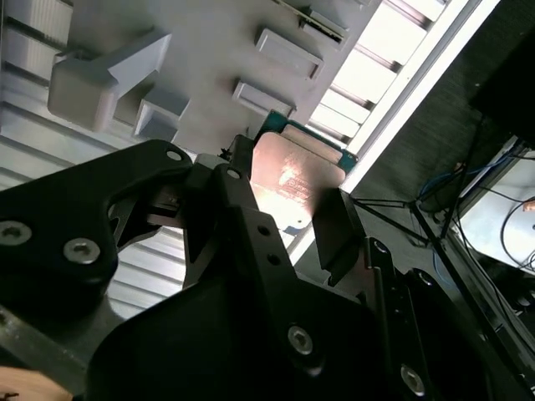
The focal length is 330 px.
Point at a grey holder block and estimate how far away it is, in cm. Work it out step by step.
Position in the image: (272, 45)
Opposite edges: (259, 38), (318, 72)
Size in pixels = sqrt((318 - 259)**2 + (72 - 38)**2) = 68 px
Physical size ~ 5.7 cm
Depth = focal length * physical size / size in pixels = 330 * 5.7 / 68 = 27.7 cm
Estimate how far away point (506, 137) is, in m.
1.076
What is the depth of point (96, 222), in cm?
7.0
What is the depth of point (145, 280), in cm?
45.3
